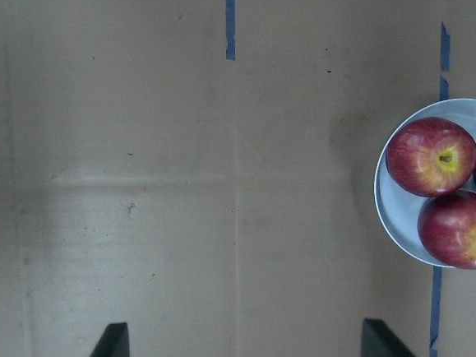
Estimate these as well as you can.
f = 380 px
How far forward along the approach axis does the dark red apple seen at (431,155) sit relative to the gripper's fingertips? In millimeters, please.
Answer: 209
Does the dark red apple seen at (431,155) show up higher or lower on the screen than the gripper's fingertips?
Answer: higher
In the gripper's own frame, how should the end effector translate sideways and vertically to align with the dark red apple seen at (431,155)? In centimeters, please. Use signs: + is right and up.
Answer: 19.0, 7.3
